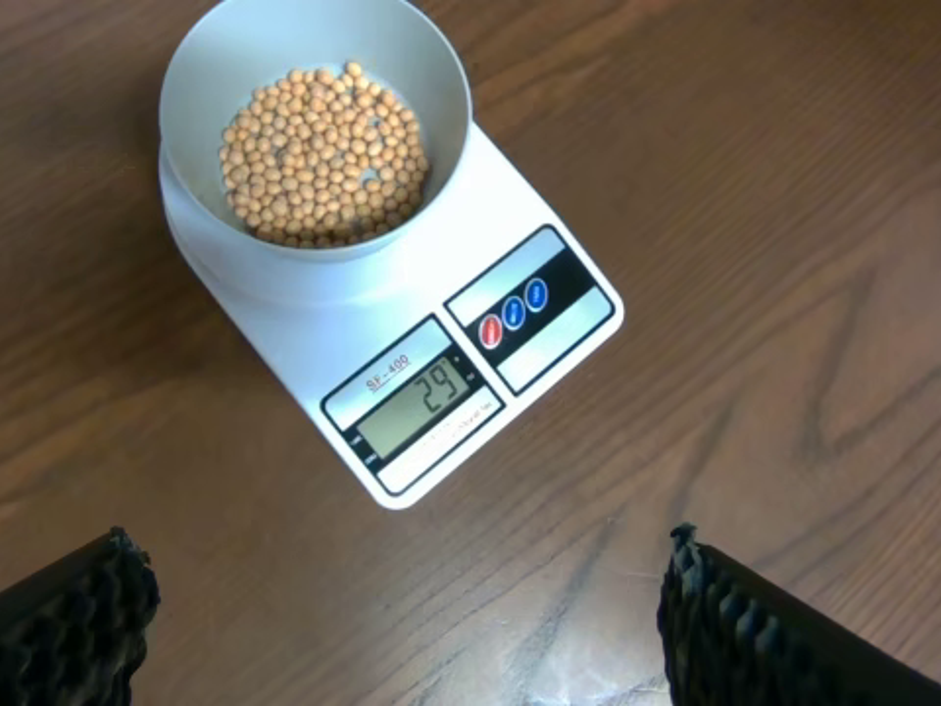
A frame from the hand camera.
<question>Check whether the end effector's approach axis comes within 2cm of the scale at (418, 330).</question>
<answer>No.</answer>
<question>How much distance separates the camera from the scale, in centimetres?</question>
<answer>29.5</answer>
